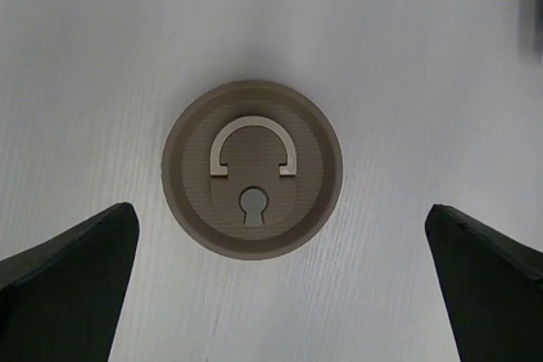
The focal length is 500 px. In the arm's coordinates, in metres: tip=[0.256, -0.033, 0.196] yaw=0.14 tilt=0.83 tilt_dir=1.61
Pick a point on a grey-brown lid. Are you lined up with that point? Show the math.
Grey-brown lid: at (252, 169)
Going straight down, the gripper lands at: (258, 173)
Gap right in the image ~ -0.004 m
Gap up in the image ~ 0.002 m
Image right, in the arm's axes = (cos(yaw), sin(yaw)) = (cos(0.14), sin(0.14)) = (0.990, 0.140)
Image up, in the arm's axes = (-sin(yaw), cos(yaw)) = (-0.140, 0.990)
Move = gap right * image right + gap up * image up = -0.004 * (0.990, 0.140) + 0.002 * (-0.140, 0.990) = (-0.004, 0.001) m
Goal = tip + move = (0.256, -0.033) + (-0.004, 0.001) = (0.252, -0.032) m
Distance to move = sqrt((-0.004)**2 + 0.001**2) = 0.004 m
Lined up (within 0.02 m)? 0.004 < 0.02, so yes
